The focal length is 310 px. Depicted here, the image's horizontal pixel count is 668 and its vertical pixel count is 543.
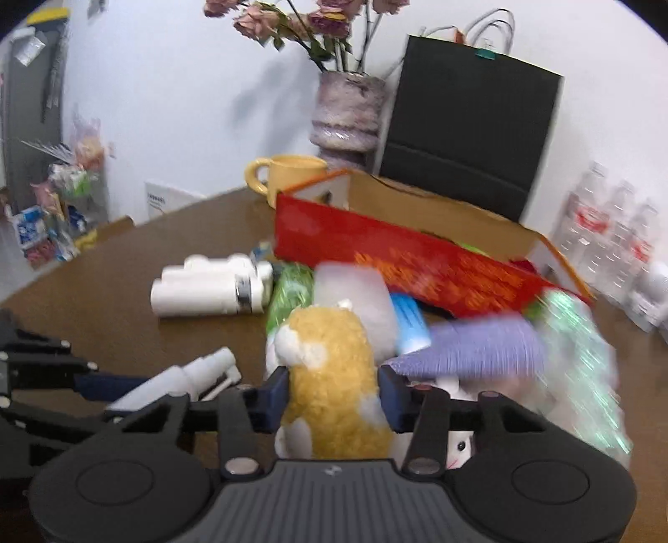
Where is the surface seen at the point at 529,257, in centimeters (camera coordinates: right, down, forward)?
(30.5, -6.9, 41.5)

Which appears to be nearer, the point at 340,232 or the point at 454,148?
the point at 340,232

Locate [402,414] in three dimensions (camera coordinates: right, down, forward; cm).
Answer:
(2.2, 3.6, 9.4)

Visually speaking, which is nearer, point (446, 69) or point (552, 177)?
point (446, 69)

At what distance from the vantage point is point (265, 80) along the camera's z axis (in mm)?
609

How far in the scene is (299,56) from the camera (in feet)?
1.780

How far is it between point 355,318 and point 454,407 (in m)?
0.083

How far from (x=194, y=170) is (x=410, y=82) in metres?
0.744

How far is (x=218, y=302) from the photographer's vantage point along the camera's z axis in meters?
0.244

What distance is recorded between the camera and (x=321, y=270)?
0.886ft

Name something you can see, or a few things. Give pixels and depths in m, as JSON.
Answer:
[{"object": "black paper bag", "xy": [468, 138], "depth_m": 0.388}, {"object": "purple cloth", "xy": [472, 347], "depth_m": 0.147}, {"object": "iridescent bag", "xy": [585, 359], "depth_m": 0.136}]

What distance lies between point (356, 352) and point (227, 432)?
88 mm

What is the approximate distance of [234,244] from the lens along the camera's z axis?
36.3 cm

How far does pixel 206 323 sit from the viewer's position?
9.79 inches

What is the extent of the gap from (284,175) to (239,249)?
5.98 inches

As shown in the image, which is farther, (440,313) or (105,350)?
(440,313)

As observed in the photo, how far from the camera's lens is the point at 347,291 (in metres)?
0.241

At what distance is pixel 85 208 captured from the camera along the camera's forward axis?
129.1 cm
